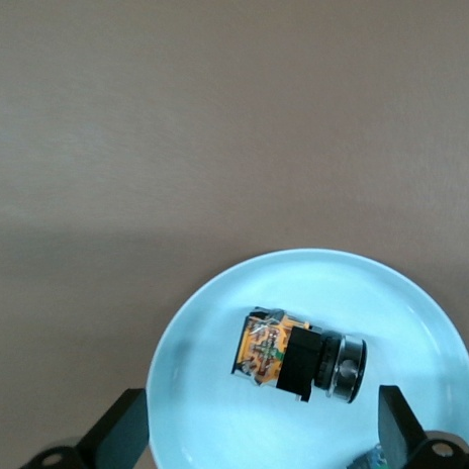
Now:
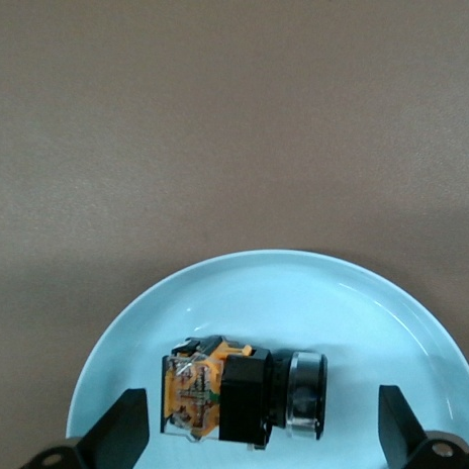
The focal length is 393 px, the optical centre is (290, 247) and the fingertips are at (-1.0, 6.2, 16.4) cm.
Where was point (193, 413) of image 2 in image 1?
[259, 364]
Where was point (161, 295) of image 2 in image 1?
[246, 269]
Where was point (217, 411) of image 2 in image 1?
[279, 366]
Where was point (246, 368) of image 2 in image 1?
[307, 338]
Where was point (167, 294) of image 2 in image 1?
[251, 269]
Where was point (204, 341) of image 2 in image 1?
[271, 311]
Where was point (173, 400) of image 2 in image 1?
[246, 351]
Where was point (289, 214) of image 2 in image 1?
[356, 227]
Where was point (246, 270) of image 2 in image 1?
[313, 263]
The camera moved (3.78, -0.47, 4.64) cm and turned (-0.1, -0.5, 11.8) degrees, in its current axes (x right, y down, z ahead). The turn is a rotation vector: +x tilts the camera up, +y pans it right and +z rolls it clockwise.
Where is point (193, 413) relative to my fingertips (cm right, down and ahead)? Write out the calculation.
Same point in image 1: (259, 364)
Lens distortion: small
Corrected for the turn = (259, 364) rotated by (0.1, 0.5, -11.8) degrees = (287, 367)
Parallax in x = 287 − 193 = 94 px
Pixels from centre = 287 − 290 = -3 px
Depth = (focal length × move right − pixels from centre × move ahead) ÷ parallax = (393 × 3.78 − (-3) × 4.64) ÷ 94 = (1485.54 − (-13.92)) ÷ 94 = 1499.46 ÷ 94 = 16.0 cm
Right of the camera = (x − centre x) × depth ÷ focal length = (193 − 290) × 16.0 ÷ 393 = -3.9 cm
Down from the camera = (y − centre y) × depth ÷ focal length = (413 − 247) × 16.0 ÷ 393 = 6.8 cm
From the fingertips = (right, down, depth) − fingertips = (-3.9, 6.8, 16.0) − (-1.0, 6.2, 16.4) = (-2.9, 0.6, -0.4) cm
Between the fingers? maybe
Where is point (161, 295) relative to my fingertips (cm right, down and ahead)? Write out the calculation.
Same point in image 1: (246, 269)
Lens distortion: small
Corrected for the turn = (246, 269) rotated by (0.1, 0.5, -11.8) degrees = (255, 276)
Parallax in x = 255 − 161 = 94 px
Pixels from centre = 255 − 290 = -35 px
Depth = (focal length × move right − pixels from centre × move ahead) ÷ parallax = (393 × 3.78 − (-35) × 4.64) ÷ 94 = (1485.54 − (-162.4)) ÷ 94 = 1647.94 ÷ 94 = 17.5 cm
Right of the camera = (x − centre x) × depth ÷ focal length = (161 − 290) × 17.5 ÷ 393 = -5.7 cm
Down from the camera = (y − centre y) × depth ÷ focal length = (295 − 247) × 17.5 ÷ 393 = 2.1 cm
From the fingertips = (right, down, depth) − fingertips = (-5.7, 2.1, 17.5) − (-1.0, 6.2, 16.4) = (-4.7, -4.1, 1.1) cm
Between the fingers? no
